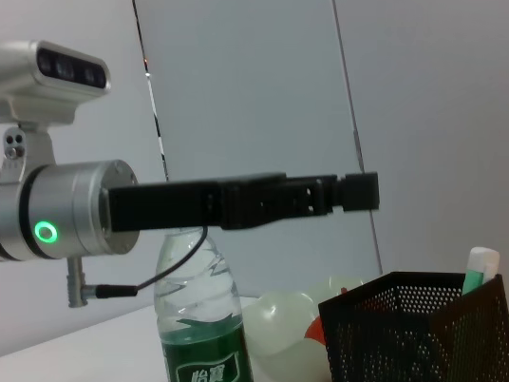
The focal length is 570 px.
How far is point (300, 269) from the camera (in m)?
0.778
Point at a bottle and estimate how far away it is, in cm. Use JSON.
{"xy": [202, 327], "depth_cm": 38.6}
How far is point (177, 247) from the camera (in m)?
0.400
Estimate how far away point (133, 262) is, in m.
0.923
